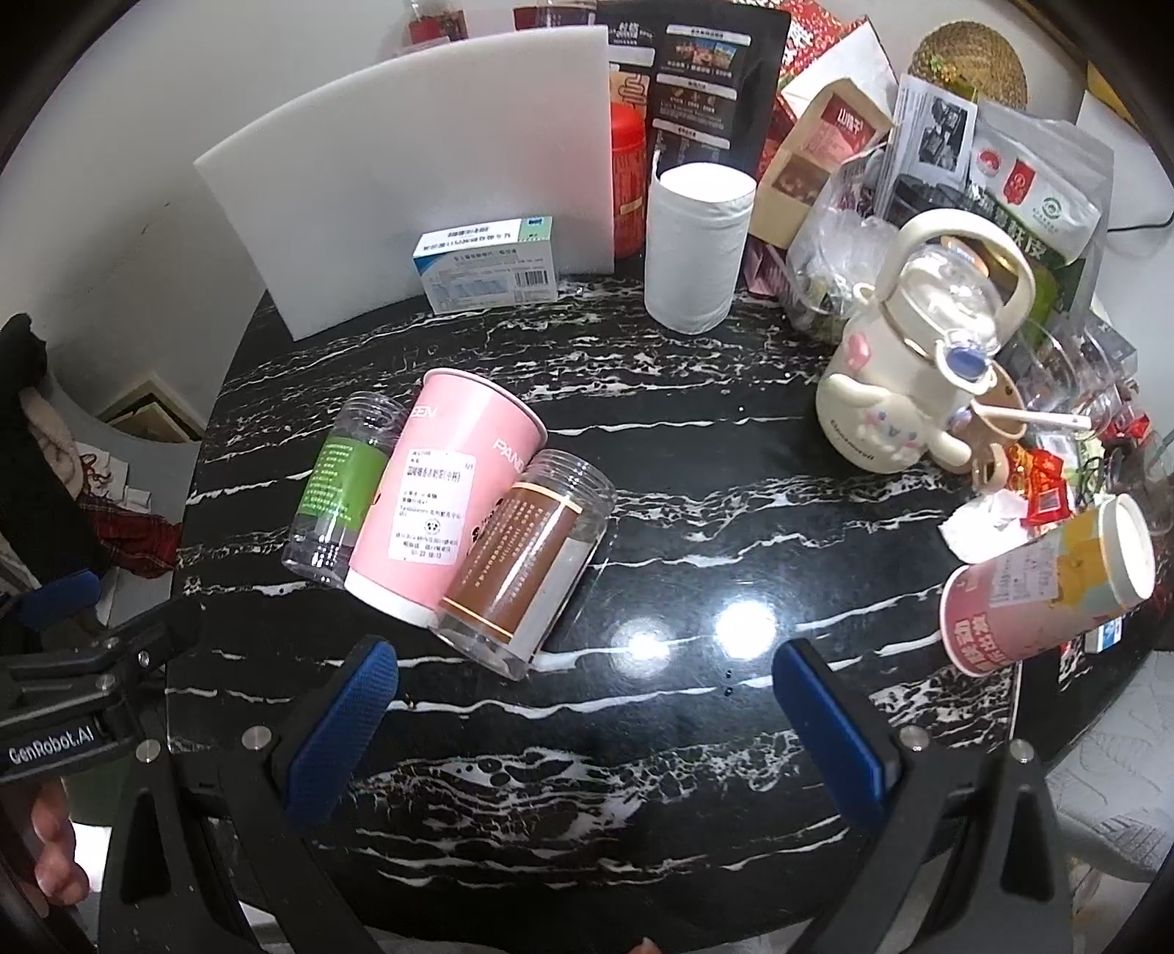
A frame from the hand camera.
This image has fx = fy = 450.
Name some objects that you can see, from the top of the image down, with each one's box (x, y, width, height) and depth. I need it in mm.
red plastic bottle: [610, 103, 38, 156], 276 mm
white cylindrical container: [644, 163, 112, 172], 255 mm
white cartoon kettle: [817, 209, 219, 264], 189 mm
pink paper cup: [345, 368, 202, 260], 239 mm
jar with green label: [282, 392, 125, 197], 254 mm
jar with brown label: [434, 450, 182, 230], 219 mm

